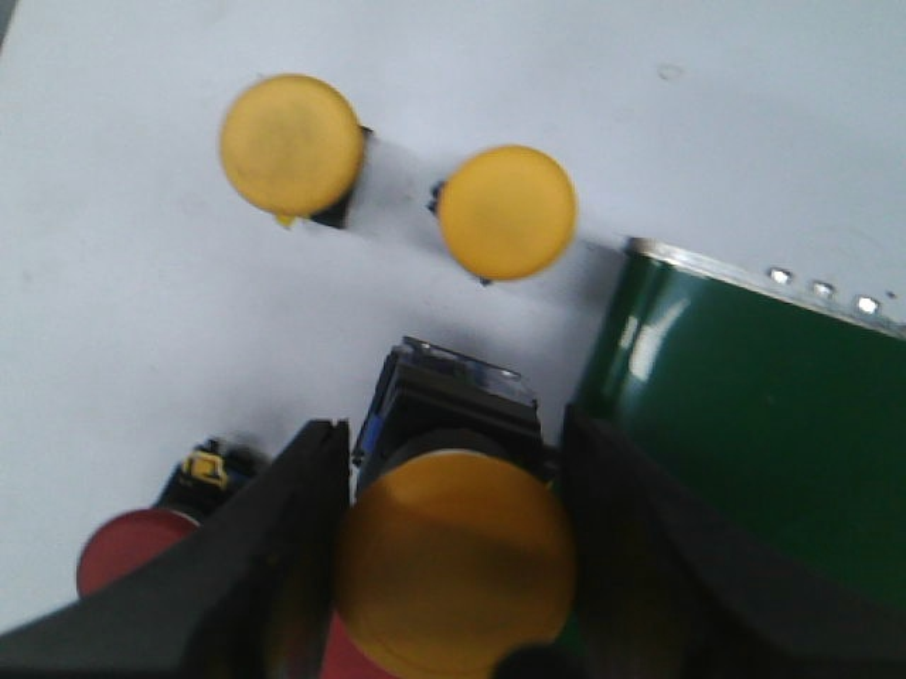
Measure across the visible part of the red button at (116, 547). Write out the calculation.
Actual span ≈ 3.2 cm
Endpoints: (77, 571), (178, 512)
Span in pixels = √((178 − 77)² + (571 − 512)²) = 117 px
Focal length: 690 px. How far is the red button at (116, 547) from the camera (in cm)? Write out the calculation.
Distance = focal length × actual span / span in pixels = 690 × 3.2 / 117 = 18.9 cm
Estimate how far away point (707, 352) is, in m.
0.199
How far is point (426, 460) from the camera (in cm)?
11.1
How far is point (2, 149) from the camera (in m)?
0.255
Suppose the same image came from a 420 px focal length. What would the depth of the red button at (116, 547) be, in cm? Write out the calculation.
Distance = focal length × actual span / span in pixels = 420 × 3.2 / 117 = 11.5 cm
